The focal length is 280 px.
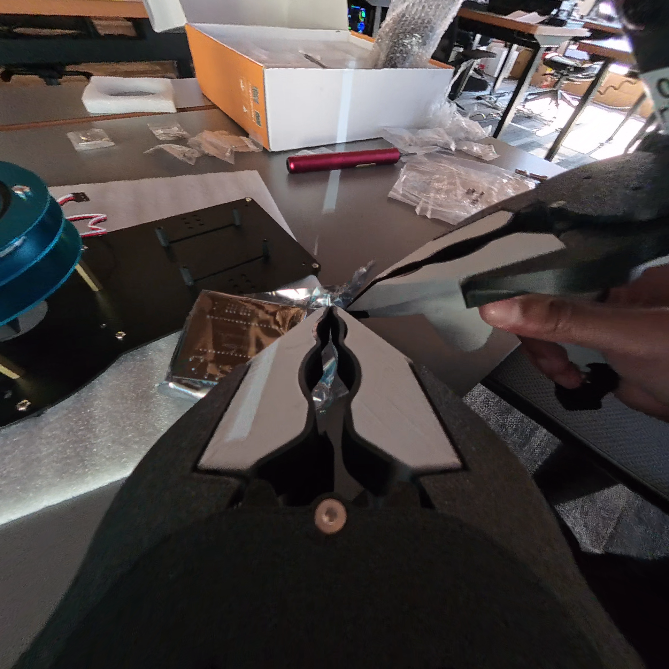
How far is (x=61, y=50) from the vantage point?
0.830 meters

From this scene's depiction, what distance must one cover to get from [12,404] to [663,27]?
321 millimetres

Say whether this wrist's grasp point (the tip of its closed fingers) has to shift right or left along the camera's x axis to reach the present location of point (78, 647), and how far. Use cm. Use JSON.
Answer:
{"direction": "left", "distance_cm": 3.5}

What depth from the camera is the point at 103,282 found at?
0.206 m

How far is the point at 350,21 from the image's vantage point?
4431 mm

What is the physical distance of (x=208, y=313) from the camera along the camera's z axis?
0.178 m

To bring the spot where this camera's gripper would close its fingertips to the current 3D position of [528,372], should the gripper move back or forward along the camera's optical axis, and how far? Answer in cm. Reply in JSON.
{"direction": "forward", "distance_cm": 9.8}

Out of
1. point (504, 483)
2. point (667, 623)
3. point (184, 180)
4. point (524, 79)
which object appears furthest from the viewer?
point (524, 79)

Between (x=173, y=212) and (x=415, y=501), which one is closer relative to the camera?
(x=415, y=501)

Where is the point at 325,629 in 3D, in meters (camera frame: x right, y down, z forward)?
(-0.001, 0.041, 0.039)

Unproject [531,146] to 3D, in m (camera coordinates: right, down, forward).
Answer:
(1.868, -1.782, 2.666)

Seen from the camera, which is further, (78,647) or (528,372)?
(528,372)

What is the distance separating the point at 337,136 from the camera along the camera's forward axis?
42.5 cm

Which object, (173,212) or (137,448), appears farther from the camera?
(173,212)

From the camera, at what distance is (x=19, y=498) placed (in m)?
0.134

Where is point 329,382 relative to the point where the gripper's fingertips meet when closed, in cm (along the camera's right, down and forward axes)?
(-0.3, 4.5, 2.7)

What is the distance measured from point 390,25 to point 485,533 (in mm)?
696

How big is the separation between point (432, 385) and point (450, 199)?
35.3 centimetres

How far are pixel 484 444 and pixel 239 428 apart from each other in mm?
61

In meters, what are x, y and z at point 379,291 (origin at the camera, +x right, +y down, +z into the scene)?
(0.024, -0.023, 0.150)

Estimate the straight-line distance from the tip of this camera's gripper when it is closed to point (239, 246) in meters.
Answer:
0.140

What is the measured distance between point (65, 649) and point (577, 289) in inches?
6.22

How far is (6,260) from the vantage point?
12.6 centimetres

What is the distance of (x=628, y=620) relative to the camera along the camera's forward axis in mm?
148

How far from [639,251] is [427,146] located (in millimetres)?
442

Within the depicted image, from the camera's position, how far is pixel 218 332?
0.567 feet

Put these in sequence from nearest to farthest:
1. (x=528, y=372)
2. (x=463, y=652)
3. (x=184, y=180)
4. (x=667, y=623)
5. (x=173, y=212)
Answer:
(x=463, y=652) → (x=667, y=623) → (x=528, y=372) → (x=173, y=212) → (x=184, y=180)
